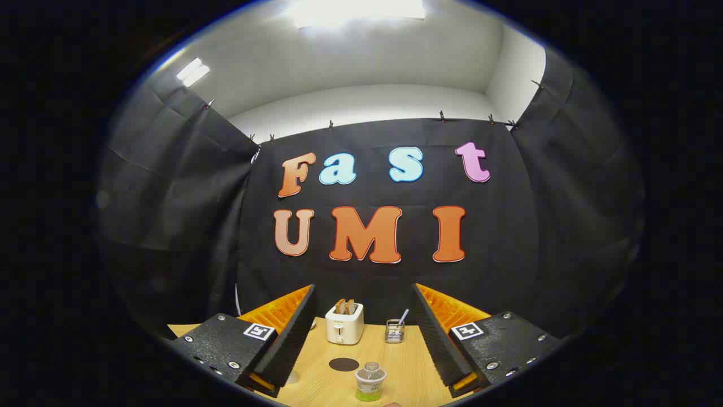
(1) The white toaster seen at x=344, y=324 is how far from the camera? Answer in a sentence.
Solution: It's about 517 millimeters away.
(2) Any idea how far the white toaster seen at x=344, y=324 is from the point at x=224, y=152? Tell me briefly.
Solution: Just about 1479 millimeters.
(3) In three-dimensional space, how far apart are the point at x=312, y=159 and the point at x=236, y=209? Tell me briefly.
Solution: Straight line: 691 millimeters.
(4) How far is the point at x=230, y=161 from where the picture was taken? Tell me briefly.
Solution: Approximately 1102 millimeters.
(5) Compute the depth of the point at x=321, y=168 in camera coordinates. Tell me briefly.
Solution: Close to 1081 millimeters.
